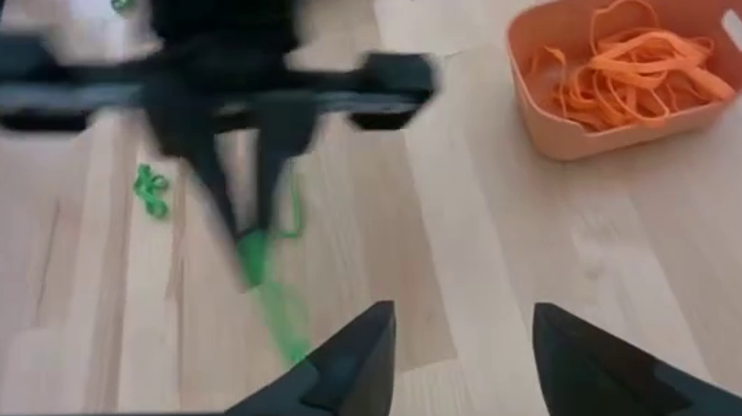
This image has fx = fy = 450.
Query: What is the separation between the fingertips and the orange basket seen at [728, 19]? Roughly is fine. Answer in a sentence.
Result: From the fingertips, the distance to the orange basket seen at [728, 19] comes to 32 cm.
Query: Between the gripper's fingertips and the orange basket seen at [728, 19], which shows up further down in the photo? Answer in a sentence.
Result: In the photo, the gripper's fingertips appear further down.
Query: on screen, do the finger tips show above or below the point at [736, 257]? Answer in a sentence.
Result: In the picture, the finger tips are below the point at [736, 257].
